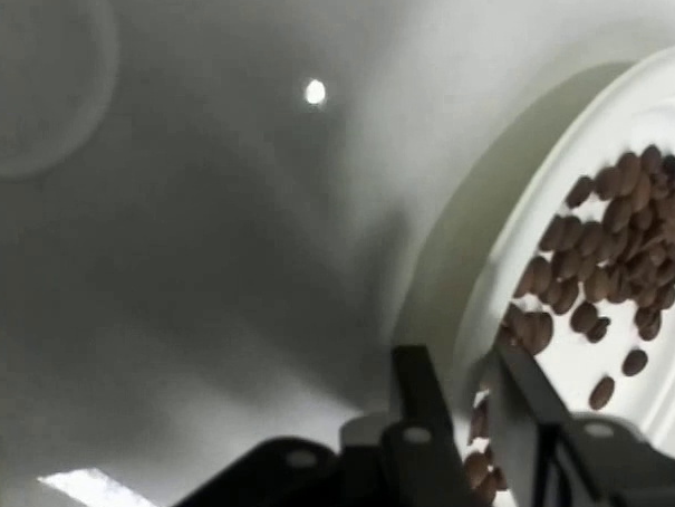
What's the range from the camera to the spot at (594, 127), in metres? 0.173 metres
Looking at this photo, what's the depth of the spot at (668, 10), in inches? 8.2 inches
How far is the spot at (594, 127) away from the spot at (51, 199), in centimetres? 11.3 centimetres
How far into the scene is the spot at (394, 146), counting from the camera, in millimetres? 153 millimetres
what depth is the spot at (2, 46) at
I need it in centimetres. 9.9 centimetres
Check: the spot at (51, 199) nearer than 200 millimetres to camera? yep
